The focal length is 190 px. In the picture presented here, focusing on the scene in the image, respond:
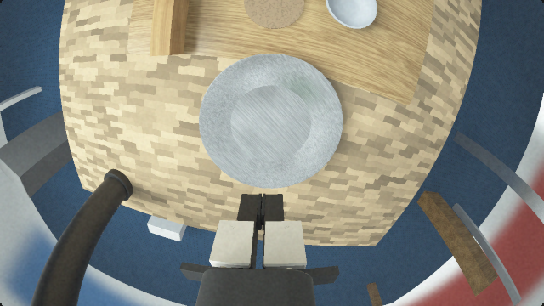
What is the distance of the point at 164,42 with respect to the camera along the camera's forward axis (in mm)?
207

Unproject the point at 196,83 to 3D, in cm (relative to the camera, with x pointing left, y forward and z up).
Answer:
(12.5, 29.0, 11.5)

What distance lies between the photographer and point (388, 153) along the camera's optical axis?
358mm

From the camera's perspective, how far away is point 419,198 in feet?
4.509

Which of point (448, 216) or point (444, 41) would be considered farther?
point (448, 216)

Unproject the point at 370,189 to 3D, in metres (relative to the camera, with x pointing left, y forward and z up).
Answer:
(-0.229, 0.405, -0.086)

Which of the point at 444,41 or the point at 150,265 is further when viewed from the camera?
the point at 150,265

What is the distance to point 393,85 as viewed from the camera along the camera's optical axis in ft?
0.945

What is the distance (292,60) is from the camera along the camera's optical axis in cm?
25.5

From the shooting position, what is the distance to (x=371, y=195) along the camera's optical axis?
414 mm

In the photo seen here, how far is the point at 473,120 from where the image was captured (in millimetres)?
1002

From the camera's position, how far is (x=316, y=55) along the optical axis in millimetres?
270

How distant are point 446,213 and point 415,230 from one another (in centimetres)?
70.8

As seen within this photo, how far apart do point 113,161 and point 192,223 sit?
0.261 m

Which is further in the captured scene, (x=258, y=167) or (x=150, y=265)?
(x=150, y=265)

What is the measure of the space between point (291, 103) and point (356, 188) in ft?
0.804

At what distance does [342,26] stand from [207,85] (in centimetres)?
23.8
